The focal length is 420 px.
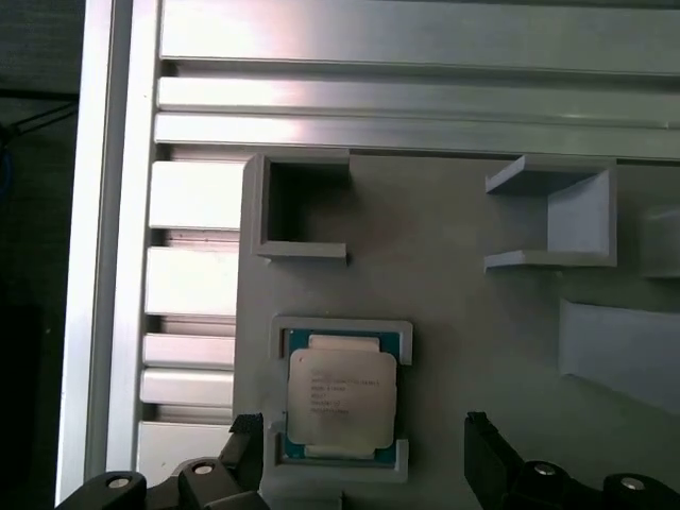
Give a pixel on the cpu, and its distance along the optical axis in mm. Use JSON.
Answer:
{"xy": [342, 398], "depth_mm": 166}

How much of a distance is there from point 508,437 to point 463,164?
12.0cm

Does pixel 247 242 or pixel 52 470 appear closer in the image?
pixel 247 242

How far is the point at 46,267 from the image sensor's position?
105.0 cm

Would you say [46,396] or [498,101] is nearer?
[498,101]

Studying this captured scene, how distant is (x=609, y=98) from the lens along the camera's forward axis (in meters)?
0.193

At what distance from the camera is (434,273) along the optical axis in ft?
0.602

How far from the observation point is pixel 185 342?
0.192 metres

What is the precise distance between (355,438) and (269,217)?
93 mm

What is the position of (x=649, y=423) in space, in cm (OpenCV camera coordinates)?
(13.4, 7.1, 18.0)

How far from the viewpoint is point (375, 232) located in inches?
7.28

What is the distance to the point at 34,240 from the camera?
1055 millimetres

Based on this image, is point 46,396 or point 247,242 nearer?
point 247,242

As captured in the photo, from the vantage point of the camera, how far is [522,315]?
18.2 cm

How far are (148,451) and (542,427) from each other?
0.574 feet

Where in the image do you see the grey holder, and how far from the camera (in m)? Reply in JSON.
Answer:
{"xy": [405, 342], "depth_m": 0.170}

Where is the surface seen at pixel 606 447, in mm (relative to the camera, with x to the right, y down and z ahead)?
(115, 81, 180)

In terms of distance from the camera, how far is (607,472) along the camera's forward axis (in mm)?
179

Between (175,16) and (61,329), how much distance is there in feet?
3.546
